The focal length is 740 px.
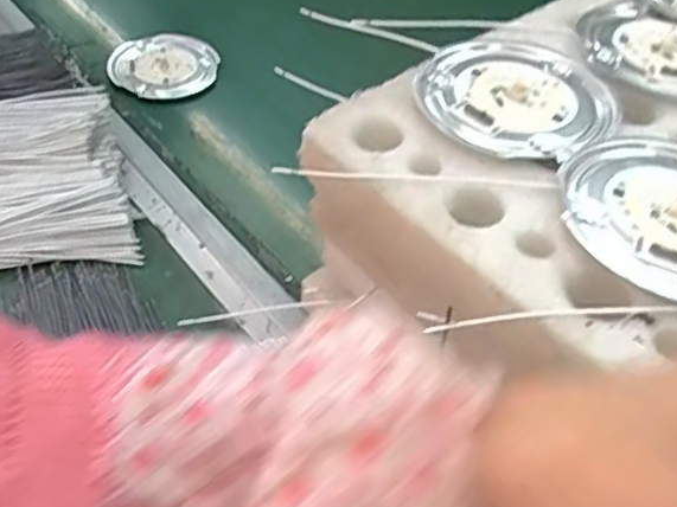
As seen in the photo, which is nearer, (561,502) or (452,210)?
(561,502)

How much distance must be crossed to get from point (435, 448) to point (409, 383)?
0.060 ft

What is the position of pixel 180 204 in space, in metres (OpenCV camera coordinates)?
(-0.126, -0.040, 0.579)

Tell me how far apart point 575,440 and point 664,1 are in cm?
39.2

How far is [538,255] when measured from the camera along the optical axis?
13.33 inches

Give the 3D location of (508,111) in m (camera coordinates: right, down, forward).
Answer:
(0.089, -0.075, 0.398)

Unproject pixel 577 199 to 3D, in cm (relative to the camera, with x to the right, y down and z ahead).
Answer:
(11.0, -2.5, 35.1)

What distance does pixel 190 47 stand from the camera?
735 mm

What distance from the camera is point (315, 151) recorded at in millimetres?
392

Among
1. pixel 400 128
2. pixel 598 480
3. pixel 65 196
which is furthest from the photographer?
pixel 65 196

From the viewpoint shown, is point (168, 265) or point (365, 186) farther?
point (168, 265)

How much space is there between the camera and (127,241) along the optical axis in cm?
53.6

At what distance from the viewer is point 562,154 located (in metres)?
0.379

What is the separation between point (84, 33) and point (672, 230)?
621 mm

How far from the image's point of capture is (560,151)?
38.0 cm

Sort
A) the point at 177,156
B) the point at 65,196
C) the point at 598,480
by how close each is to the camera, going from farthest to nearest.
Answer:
1. the point at 177,156
2. the point at 65,196
3. the point at 598,480

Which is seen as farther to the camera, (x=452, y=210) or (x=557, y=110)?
(x=557, y=110)

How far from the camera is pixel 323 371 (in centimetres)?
20.8

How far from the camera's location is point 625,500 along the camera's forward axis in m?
0.203

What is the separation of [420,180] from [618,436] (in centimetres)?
19.0

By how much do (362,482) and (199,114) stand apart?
1.702 feet

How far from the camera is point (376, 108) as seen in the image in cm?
40.7

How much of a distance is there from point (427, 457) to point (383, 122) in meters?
0.238
